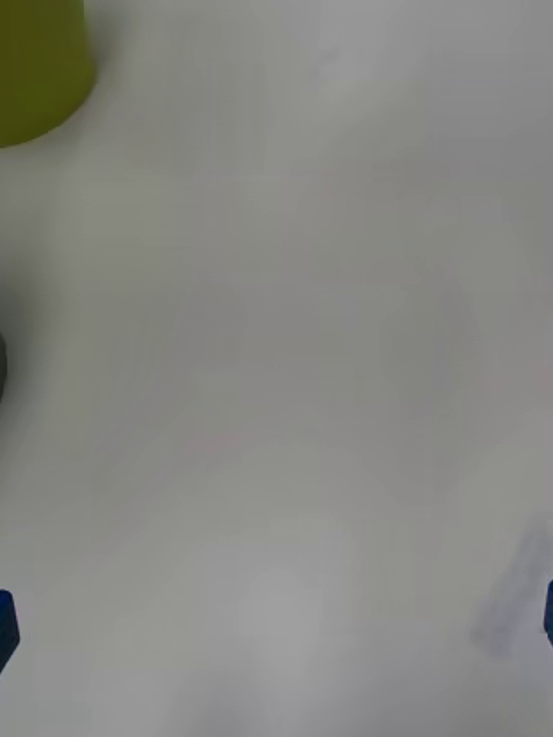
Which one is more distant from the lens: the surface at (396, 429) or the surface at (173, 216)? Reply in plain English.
The surface at (173, 216) is more distant.
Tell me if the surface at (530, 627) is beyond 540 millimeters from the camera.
No
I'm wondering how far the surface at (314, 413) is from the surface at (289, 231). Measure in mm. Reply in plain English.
~139 millimeters
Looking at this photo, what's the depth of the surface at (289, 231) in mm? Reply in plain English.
491 millimeters from the camera.
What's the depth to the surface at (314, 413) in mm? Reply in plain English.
Estimated at 424 millimeters.
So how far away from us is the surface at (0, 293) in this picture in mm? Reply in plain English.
Maybe 482 millimeters.
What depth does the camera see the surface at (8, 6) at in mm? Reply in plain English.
Looks like 459 millimeters.
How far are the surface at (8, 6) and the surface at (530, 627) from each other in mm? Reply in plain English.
~487 millimeters
